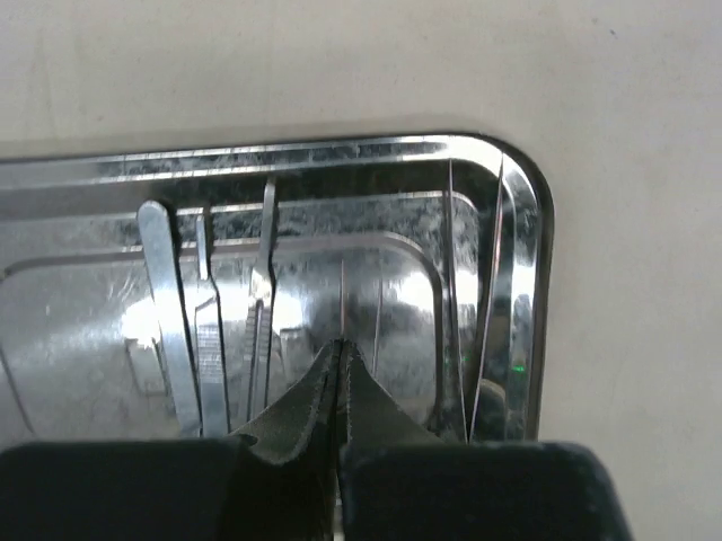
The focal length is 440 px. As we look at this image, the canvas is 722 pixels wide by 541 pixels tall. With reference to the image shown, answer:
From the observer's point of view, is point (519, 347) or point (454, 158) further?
point (519, 347)

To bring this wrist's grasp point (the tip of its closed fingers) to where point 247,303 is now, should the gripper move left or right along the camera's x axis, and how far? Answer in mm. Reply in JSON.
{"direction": "left", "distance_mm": 36}

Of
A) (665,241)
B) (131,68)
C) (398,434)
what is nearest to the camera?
(398,434)

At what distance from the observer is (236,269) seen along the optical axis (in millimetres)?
158

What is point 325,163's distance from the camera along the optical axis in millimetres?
147

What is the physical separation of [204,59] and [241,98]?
16 mm

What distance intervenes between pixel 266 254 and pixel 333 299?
0.03m

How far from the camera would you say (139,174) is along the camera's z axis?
147mm

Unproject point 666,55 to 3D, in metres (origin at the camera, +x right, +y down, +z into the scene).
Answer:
(0.096, -0.070, 0.140)

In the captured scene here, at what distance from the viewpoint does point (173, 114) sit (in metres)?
0.14

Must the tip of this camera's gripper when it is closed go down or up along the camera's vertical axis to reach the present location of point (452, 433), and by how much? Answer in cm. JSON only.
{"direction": "down", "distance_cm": 4.0}

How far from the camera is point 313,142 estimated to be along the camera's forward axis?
146mm

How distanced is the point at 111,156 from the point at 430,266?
4.52 inches

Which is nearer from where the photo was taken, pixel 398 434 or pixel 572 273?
pixel 398 434

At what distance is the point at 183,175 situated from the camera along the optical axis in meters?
0.15

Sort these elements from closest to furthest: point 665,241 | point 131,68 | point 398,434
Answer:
point 398,434 → point 131,68 → point 665,241

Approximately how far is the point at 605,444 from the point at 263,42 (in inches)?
8.09

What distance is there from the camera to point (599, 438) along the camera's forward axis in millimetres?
187

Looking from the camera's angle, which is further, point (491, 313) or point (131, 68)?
point (491, 313)

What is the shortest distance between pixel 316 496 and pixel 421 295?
112 millimetres

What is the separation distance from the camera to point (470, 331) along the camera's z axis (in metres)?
0.17

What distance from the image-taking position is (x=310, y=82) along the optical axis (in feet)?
0.46

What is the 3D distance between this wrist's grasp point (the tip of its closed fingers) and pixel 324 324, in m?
0.02

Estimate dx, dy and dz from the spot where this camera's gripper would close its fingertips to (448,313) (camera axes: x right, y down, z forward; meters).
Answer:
(0.038, -0.010, 0.017)

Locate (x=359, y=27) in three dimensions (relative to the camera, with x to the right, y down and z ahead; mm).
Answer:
(-3, -77, 136)

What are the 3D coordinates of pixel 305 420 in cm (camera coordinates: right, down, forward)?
(-1.2, 2.8, 8.3)

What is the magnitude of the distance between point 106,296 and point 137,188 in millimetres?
43
